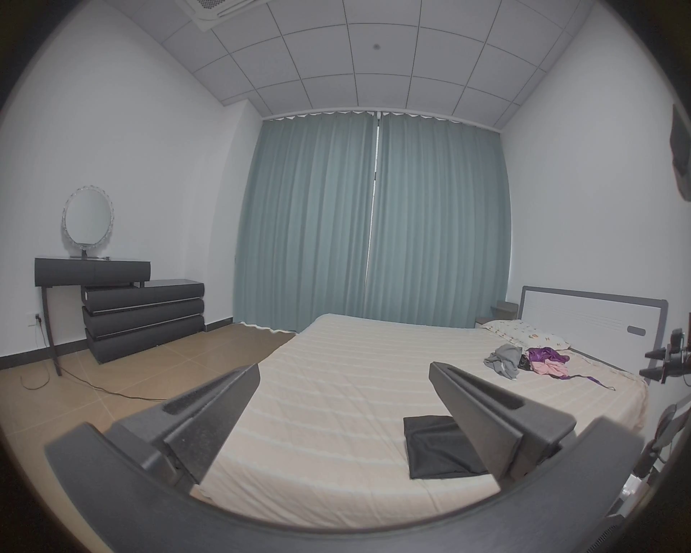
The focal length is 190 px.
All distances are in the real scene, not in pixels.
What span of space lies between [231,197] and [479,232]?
2.882 meters

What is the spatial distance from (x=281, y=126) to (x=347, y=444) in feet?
10.259

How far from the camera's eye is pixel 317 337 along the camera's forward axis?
1.089 metres

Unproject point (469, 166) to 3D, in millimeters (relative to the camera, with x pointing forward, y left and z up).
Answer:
(1762, -1488, 1305)

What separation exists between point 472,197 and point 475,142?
0.829 m

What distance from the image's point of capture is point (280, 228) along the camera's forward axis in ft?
6.771

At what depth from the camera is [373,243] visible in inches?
76.34

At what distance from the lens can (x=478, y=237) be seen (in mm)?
1782

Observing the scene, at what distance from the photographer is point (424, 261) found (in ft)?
6.140

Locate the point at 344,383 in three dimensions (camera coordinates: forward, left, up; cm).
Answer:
(63.3, 0.0, -39.3)

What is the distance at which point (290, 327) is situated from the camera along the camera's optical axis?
2062 millimetres

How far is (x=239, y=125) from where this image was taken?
1.714 metres

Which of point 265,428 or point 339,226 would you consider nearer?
point 265,428

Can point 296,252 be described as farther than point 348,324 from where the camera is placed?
Yes

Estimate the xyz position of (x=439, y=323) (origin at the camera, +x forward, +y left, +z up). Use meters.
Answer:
(1.856, -1.022, -0.500)

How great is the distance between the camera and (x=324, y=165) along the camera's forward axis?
1.991m

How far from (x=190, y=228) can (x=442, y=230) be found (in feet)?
9.271

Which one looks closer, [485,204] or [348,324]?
[348,324]

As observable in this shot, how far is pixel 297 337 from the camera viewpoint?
41.12 inches

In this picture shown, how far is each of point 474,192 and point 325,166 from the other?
1.750m

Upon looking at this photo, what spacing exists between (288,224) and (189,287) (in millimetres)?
1263

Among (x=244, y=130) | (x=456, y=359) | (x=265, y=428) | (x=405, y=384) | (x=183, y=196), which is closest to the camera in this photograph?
(x=265, y=428)

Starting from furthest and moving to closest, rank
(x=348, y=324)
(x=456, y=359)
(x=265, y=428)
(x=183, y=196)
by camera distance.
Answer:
1. (x=183, y=196)
2. (x=348, y=324)
3. (x=456, y=359)
4. (x=265, y=428)
